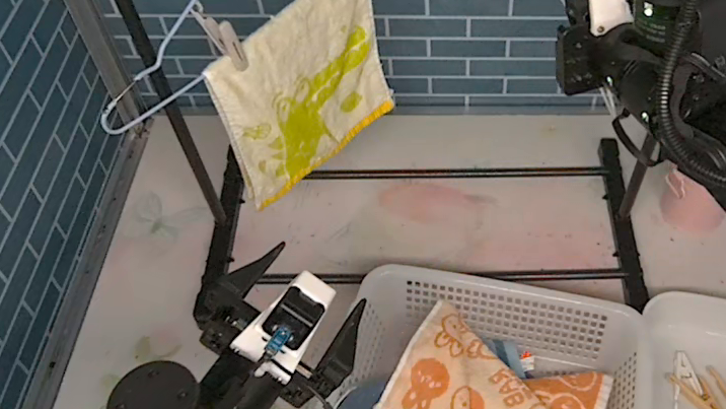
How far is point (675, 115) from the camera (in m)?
0.505
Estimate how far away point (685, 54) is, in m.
0.508
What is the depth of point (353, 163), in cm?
116.0
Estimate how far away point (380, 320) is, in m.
0.925
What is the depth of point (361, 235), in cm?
108.8
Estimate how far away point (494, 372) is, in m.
0.861
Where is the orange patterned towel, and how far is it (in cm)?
(456, 401), 82.4 cm
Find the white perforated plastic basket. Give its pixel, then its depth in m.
(572, 330), 0.919 m
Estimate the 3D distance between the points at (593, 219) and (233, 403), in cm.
66.4
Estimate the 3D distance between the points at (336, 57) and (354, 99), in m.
0.095
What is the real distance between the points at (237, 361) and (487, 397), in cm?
34.5
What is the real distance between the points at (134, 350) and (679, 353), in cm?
69.9
